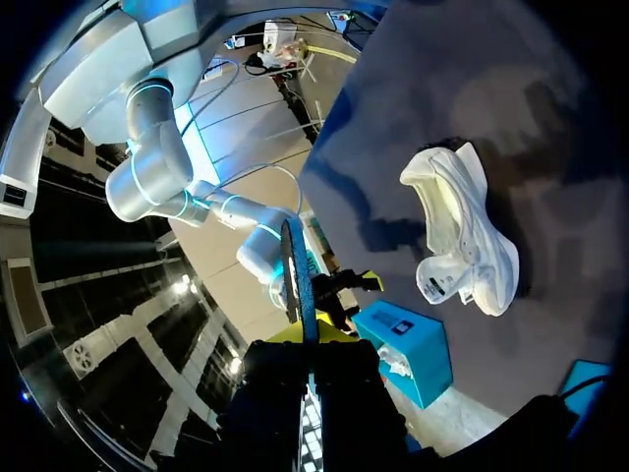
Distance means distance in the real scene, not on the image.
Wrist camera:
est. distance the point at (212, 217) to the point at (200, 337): 18.1 ft.
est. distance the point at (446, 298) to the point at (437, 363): 1.4 ft.
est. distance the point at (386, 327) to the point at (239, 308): 6.9 ft.
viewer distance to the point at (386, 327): 1.9 ft.
